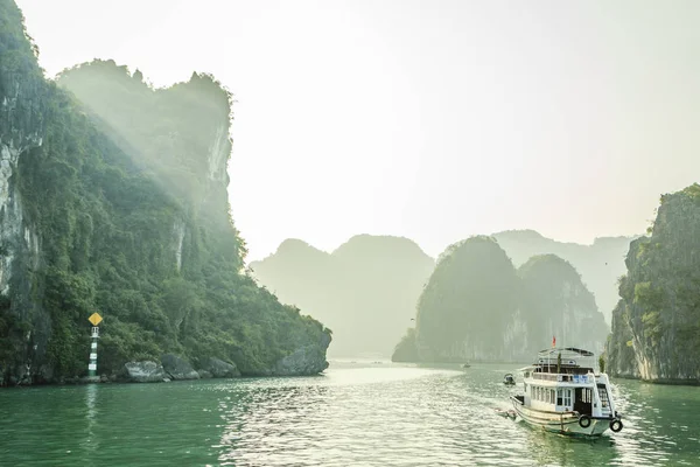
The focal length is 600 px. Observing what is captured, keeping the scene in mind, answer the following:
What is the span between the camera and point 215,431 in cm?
2955

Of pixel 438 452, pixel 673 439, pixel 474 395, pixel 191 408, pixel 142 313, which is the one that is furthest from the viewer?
pixel 142 313

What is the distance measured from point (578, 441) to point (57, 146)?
59.7 m

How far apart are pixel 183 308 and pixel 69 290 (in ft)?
67.7

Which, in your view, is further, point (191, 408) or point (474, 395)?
point (474, 395)

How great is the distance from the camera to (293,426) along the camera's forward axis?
3222 centimetres

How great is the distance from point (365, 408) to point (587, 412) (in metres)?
16.3

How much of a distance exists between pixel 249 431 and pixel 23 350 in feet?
108

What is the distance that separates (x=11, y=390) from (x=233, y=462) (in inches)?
1349

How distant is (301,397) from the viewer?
168 feet

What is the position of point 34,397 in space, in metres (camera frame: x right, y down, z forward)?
(-22.31, 11.59, 42.50)

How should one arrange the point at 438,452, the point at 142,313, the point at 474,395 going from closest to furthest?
1. the point at 438,452
2. the point at 474,395
3. the point at 142,313

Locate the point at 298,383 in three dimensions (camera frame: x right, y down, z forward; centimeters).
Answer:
(-628, 1812, 7269)

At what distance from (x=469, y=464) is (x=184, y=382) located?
4986 cm

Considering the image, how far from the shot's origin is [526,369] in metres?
41.2

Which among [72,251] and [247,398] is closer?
[247,398]

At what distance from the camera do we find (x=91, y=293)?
63.1 meters

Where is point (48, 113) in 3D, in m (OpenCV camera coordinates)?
(-30.91, -12.26, 61.62)

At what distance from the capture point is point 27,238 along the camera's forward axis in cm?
5622

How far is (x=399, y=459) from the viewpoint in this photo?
23.4 m

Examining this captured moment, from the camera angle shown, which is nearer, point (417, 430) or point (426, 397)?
point (417, 430)

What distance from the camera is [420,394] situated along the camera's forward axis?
5734 cm

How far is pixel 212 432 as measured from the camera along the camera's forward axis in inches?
1148
